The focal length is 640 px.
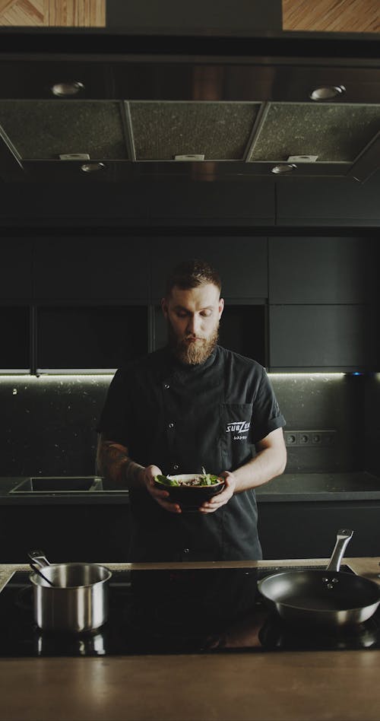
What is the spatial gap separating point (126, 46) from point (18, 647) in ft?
3.48

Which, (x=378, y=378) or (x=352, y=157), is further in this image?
(x=378, y=378)

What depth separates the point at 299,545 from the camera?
2975 millimetres

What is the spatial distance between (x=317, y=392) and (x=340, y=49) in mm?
2682

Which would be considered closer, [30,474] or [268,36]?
[268,36]

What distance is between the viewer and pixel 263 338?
11.4ft

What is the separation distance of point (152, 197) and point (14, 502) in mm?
1622

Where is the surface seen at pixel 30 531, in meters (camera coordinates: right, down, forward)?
(-0.74, 0.79, 2.96)

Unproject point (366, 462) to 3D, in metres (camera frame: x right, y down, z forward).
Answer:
(0.98, 0.57, 3.58)

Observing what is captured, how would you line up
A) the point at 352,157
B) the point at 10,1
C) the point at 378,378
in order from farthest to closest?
the point at 378,378 → the point at 352,157 → the point at 10,1

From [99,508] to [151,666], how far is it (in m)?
1.90

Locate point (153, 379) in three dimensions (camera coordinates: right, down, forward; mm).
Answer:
(-125, 66, 2176)

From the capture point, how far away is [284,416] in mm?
3588

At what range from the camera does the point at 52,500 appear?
294 centimetres

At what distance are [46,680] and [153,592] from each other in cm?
41

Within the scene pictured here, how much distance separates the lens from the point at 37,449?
3.57 meters

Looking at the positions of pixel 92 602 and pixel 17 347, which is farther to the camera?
pixel 17 347

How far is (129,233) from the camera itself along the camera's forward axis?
131 inches

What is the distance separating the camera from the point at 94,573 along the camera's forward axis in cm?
131

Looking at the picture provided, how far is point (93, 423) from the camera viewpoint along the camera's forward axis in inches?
141

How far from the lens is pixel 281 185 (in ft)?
10.7

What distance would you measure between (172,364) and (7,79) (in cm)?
124

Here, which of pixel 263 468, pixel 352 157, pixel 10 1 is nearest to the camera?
pixel 10 1
